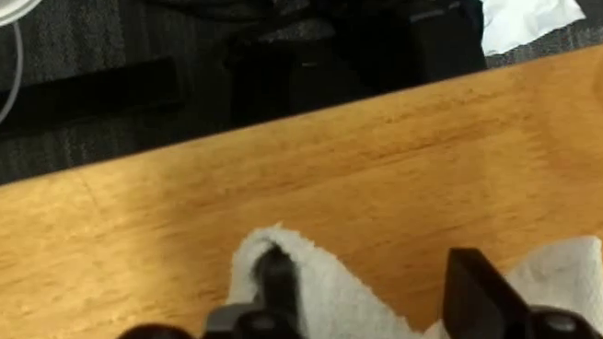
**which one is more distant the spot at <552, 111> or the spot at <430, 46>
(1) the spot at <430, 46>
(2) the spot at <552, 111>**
1

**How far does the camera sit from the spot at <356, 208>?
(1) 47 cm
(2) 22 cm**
2

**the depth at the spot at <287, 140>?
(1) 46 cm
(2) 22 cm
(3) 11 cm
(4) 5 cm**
2

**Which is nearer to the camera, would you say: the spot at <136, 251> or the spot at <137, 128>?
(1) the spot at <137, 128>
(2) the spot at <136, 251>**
2

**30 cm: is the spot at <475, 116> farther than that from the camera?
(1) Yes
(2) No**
2

